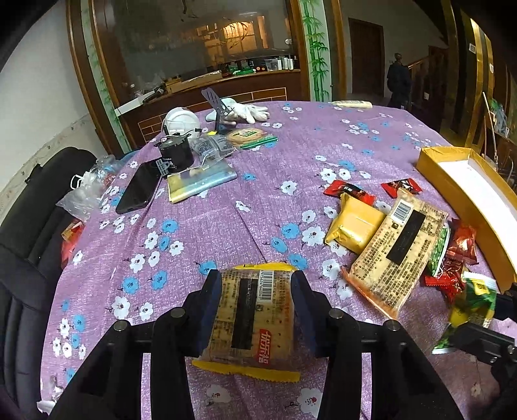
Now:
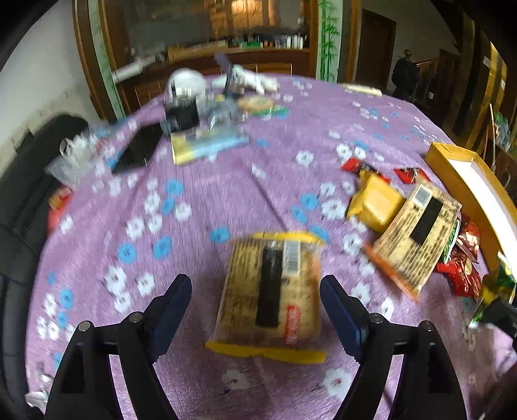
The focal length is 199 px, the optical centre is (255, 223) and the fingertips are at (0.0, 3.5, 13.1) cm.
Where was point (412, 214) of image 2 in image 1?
[391, 232]
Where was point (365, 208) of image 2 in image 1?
[343, 232]
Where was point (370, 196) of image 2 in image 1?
[347, 220]
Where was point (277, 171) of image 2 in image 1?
[261, 203]
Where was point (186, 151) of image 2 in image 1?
[180, 190]
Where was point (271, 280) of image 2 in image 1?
[246, 307]
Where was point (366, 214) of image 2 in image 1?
[345, 237]
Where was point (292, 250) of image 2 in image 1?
[267, 279]
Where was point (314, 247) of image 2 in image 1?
[287, 275]
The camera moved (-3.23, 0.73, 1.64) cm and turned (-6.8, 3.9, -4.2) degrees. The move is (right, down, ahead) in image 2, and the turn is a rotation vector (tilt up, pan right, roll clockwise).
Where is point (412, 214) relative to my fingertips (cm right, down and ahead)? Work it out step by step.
Match in image 1: (391, 232)
Lens distortion: too large to triangulate
Estimated depth ≈ 13.6 cm
Right of the camera ≈ 14.0 cm
Down from the camera ≈ -0.8 cm
From the fingertips = (right, down, depth) − fingertips = (14.0, -0.8, 13.6) − (0.0, 3.5, 13.1) = (14.0, -4.3, 0.5) cm
Between the fingers? no
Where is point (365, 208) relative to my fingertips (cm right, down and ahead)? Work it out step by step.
Match in image 1: (343, 232)
Lens distortion: too large to triangulate
Estimated depth ≈ 16.5 cm
Right of the camera ≈ 10.3 cm
Down from the camera ≈ -1.4 cm
From the fingertips = (right, down, depth) − fingertips = (10.3, -1.4, 16.5) − (0.0, 3.5, 13.1) = (10.3, -4.9, 3.4) cm
Between the fingers? no
